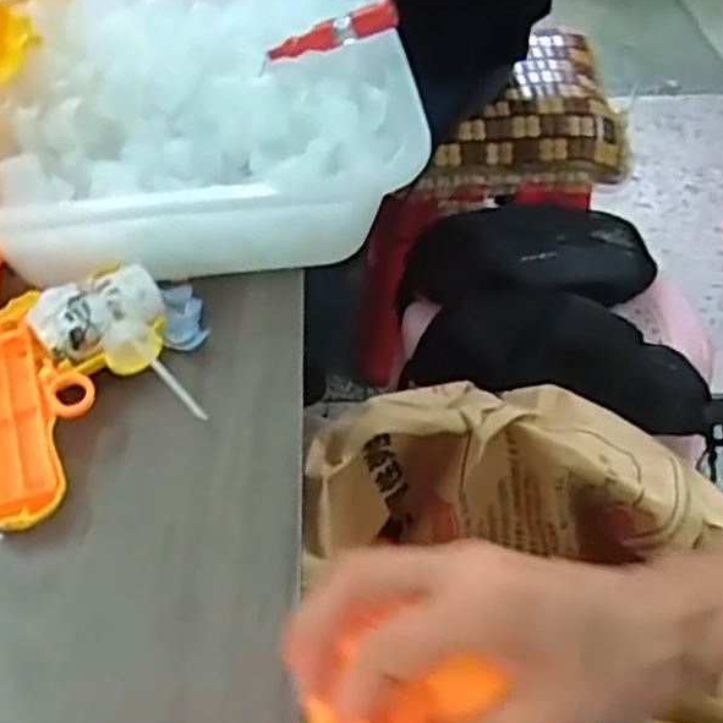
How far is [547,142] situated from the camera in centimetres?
106.4

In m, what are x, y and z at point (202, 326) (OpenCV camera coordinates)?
(-0.095, -0.021, 0.502)

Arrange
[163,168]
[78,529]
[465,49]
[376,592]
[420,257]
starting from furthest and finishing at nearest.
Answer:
1. [465,49]
2. [420,257]
3. [163,168]
4. [78,529]
5. [376,592]

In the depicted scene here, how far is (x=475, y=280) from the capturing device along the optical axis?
0.909 metres

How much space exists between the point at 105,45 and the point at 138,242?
0.490ft

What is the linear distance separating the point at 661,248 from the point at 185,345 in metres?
1.257

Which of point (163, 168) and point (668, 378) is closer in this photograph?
point (163, 168)

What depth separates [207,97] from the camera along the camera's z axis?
0.527 meters

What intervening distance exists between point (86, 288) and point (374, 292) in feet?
2.816

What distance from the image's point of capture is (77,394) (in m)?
0.450

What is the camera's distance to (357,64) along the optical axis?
0.533m

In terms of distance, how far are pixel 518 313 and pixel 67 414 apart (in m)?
0.562

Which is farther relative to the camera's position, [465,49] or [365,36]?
[465,49]

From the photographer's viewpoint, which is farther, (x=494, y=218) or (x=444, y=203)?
(x=444, y=203)

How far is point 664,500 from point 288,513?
38.2 cm

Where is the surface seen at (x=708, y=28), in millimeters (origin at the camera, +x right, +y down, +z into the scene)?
(871, -835, 2102)

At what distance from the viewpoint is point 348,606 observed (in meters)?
0.303

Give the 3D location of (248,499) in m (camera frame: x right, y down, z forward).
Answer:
(-0.057, 0.069, 0.426)

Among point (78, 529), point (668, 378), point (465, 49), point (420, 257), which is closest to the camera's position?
point (78, 529)

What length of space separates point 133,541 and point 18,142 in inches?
11.19

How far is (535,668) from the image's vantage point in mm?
281

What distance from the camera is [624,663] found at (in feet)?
0.931

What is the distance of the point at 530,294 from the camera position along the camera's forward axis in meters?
0.902
